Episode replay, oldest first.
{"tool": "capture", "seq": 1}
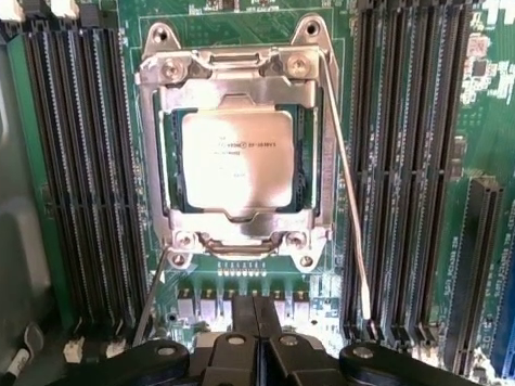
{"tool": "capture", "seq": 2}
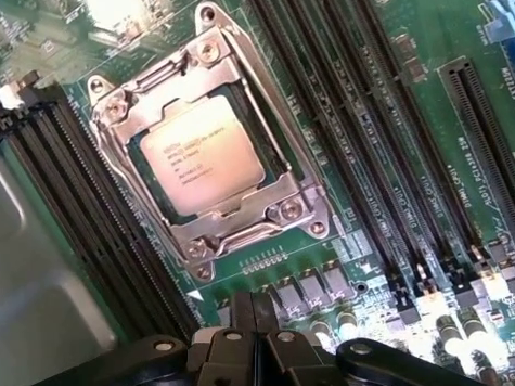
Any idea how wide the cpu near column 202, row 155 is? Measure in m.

approximately 0.043 m

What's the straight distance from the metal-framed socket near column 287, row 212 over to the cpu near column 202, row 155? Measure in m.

approximately 0.042 m

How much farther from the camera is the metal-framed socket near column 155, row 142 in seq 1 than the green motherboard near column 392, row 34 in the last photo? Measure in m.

0.024 m

